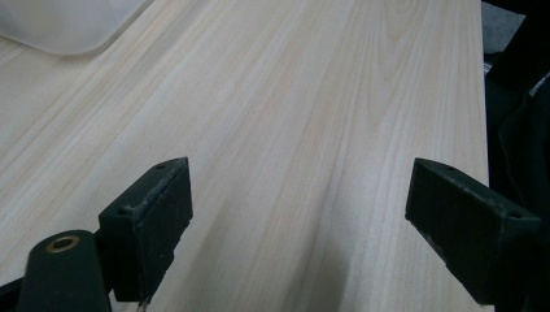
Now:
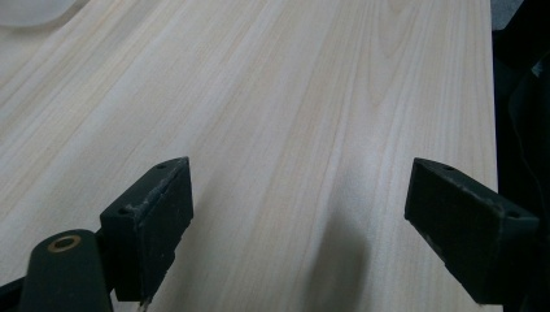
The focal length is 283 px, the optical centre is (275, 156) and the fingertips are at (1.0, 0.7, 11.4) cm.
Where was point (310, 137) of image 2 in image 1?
[315, 152]
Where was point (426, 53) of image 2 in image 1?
[421, 77]
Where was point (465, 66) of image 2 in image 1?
[458, 89]
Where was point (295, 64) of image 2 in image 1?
[302, 87]
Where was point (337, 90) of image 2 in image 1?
[340, 110]
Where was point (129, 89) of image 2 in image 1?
[155, 108]
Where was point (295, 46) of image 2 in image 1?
[302, 71]
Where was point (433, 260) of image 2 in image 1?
[429, 264]
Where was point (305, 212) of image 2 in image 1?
[311, 219]
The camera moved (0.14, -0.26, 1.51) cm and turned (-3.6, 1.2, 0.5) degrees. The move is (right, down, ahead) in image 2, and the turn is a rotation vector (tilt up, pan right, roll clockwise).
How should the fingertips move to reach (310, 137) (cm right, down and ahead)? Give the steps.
In image 1: (315, 152)
Lens distortion: small
Without the rotation = (315, 152) rotated by (3.6, -1.2, -0.5) degrees = (309, 134)
Disparity in y = 134 - 137 = -3 px, too small to triangulate
Estimated depth ≈ 13.5 cm
Right of the camera = (x - centre x) * depth / focal length = (310 - 275) * 13.5 / 283 = 1.7 cm
Down from the camera = (y - centre y) * depth / focal length = (137 - 156) * 13.5 / 283 = -0.9 cm
Offset = (right, down, depth) - fingertips = (1.7, -0.9, 13.5) - (1.0, 0.7, 11.4) = (0.7, -1.6, 2.1) cm
Would closing now pinch that exact spot? no
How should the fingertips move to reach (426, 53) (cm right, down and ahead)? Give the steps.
In image 1: (421, 77)
Lens distortion: small
Without the rotation = (421, 77) rotated by (3.6, -1.2, -0.5) degrees = (416, 57)
Disparity in x = 416 - 426 = -10 px
Pixels from centre = 416 - 275 = 141 px
Depth = (focal length * move right - pixels from centre * move ahead) / disparity = (283 * 0.14 - 141 * 1.51) / (-10) = (39.62 - 212.91) / (-10) = -173.29 / (-10) = 17.3 cm
Right of the camera = (x - centre x) * depth / focal length = (426 - 275) * 17.3 / 283 = 9.2 cm
Down from the camera = (y - centre y) * depth / focal length = (53 - 156) * 17.3 / 283 = -6.3 cm
Offset = (right, down, depth) - fingertips = (9.2, -6.3, 17.3) - (1.0, 0.7, 11.4) = (8.2, -7.0, 5.9) cm
Would closing now pinch that exact spot? no
